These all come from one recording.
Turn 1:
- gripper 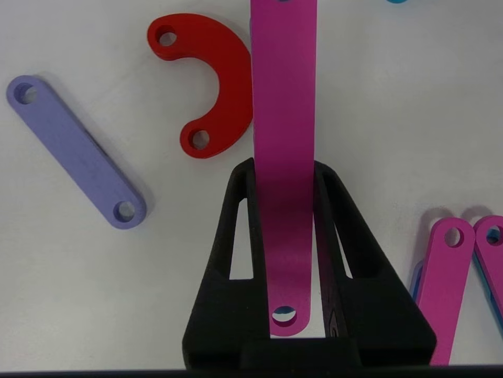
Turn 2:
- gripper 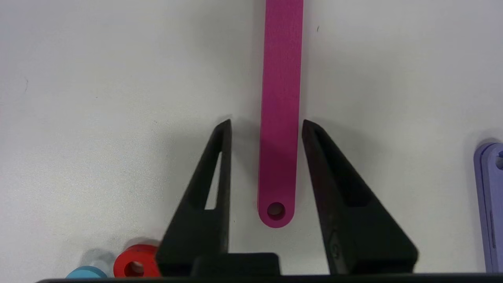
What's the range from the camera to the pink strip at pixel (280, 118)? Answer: 116 mm
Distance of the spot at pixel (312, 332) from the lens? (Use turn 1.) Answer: 169 mm
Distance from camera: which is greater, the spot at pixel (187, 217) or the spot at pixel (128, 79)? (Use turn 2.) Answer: the spot at pixel (128, 79)
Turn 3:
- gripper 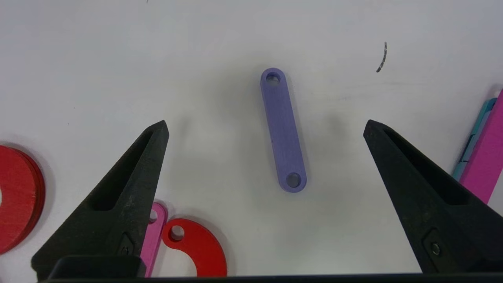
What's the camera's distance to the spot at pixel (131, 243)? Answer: 79 mm
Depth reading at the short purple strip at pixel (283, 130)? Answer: 173 mm
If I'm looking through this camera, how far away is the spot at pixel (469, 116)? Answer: 191 mm
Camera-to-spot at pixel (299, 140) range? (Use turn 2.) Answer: 131 mm
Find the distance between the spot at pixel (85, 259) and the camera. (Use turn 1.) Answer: 171 mm
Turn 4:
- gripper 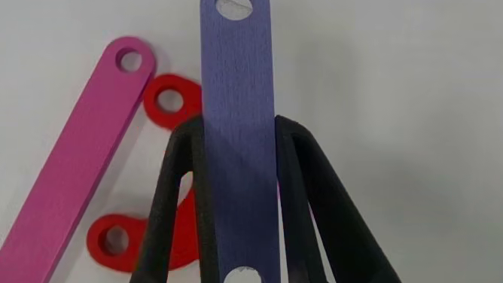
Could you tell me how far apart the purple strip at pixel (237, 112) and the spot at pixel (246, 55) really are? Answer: 14 mm
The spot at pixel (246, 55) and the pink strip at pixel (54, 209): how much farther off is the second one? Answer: 35 mm
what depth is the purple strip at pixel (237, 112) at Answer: 121 mm
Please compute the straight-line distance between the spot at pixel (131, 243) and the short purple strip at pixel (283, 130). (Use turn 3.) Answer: 118 mm
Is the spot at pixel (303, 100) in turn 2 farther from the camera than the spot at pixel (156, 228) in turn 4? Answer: yes
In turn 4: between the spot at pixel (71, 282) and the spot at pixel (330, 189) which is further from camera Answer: the spot at pixel (71, 282)
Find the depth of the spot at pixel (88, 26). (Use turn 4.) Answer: 172 mm
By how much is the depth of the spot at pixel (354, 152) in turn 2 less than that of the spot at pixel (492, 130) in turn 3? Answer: 42 mm
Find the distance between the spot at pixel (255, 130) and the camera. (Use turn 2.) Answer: 133 mm
